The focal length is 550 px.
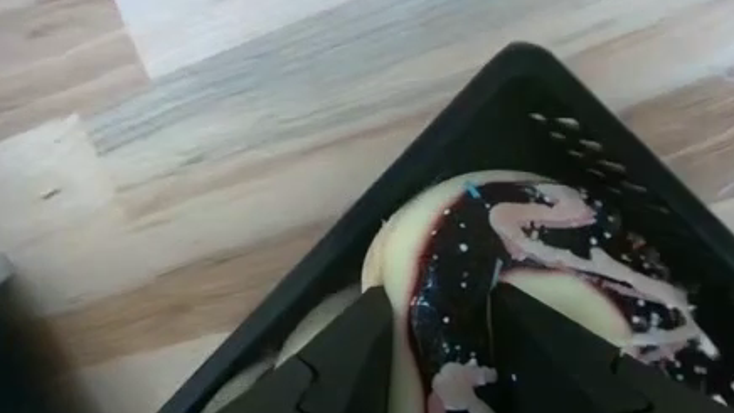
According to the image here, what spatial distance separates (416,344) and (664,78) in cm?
10.8

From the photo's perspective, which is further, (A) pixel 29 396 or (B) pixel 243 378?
(A) pixel 29 396

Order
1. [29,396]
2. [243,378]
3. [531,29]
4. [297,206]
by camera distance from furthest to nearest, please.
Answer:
[29,396] > [297,206] > [531,29] > [243,378]

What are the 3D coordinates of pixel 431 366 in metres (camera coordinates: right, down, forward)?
(0.011, 0.027, 0.091)

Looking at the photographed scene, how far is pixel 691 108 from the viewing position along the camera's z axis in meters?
0.15

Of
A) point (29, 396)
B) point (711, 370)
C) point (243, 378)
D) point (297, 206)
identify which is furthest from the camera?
point (29, 396)

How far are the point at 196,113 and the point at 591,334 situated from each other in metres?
0.13

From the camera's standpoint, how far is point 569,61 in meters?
0.15

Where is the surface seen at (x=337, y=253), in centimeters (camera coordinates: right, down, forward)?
(-0.6, 1.0, 11.6)

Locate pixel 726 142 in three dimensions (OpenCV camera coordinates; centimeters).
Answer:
(10.2, -1.8, 14.8)

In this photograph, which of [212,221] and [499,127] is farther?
[212,221]

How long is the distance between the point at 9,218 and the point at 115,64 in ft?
0.23

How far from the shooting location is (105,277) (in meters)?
0.20

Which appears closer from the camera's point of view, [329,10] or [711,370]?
[711,370]

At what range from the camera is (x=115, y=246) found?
0.625ft

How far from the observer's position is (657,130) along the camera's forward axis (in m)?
0.15

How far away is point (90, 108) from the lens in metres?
0.17

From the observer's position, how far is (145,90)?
0.17 m

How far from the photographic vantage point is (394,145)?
0.536 feet

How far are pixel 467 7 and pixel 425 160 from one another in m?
0.06

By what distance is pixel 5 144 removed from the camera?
0.604 feet

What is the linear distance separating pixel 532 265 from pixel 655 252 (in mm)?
32

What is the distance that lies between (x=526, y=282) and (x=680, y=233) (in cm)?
3.9
